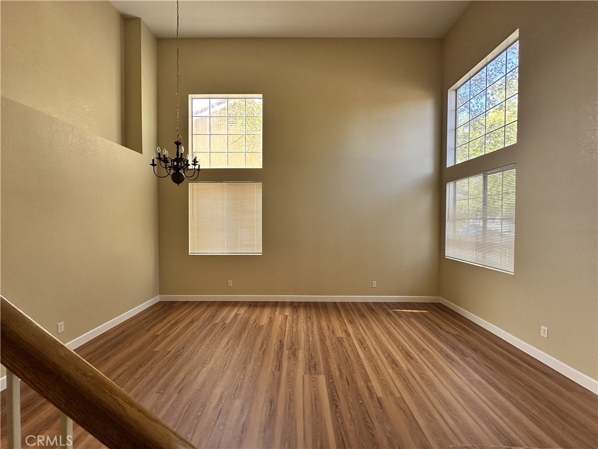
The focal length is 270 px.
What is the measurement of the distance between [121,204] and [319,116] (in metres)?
3.58

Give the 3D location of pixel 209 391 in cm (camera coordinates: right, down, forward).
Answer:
(-76, 142, 230)

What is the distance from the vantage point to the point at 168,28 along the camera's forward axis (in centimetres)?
470

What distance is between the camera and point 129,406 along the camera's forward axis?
48 cm

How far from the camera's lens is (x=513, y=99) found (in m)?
3.43

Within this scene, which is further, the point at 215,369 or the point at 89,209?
the point at 89,209

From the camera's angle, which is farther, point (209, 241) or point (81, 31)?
point (209, 241)

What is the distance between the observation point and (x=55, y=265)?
2.90m

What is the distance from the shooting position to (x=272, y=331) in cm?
360

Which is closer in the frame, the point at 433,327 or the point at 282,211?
the point at 433,327

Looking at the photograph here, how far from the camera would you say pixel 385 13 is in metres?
4.32

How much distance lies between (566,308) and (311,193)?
11.9ft

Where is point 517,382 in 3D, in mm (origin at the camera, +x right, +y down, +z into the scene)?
(2006, 1449, 2480)

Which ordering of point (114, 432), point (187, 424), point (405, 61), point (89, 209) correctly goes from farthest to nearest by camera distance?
1. point (405, 61)
2. point (89, 209)
3. point (187, 424)
4. point (114, 432)

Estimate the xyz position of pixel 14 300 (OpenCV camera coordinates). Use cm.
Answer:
(-262, 70, 249)

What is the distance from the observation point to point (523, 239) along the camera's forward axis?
3.13 metres

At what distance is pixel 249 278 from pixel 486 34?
5.28 m

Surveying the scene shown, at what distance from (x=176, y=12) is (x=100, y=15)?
3.48 feet

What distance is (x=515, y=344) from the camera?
3.21m

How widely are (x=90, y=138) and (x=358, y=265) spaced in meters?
4.47

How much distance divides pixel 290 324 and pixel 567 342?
2992mm

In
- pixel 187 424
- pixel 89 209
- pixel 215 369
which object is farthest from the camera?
pixel 89 209

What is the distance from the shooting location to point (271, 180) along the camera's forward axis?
16.4 ft
